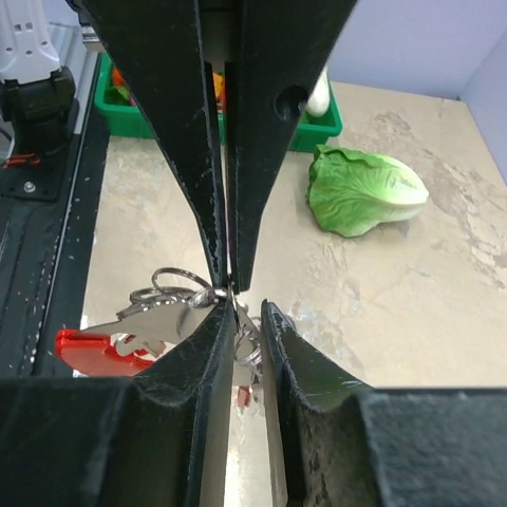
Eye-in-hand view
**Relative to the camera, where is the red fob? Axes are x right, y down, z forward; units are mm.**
(-66, 40, 176)

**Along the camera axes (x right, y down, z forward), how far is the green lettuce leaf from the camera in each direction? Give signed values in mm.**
(161, -95, 573)

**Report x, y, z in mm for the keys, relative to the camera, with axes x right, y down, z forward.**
(-38, 20, 157)

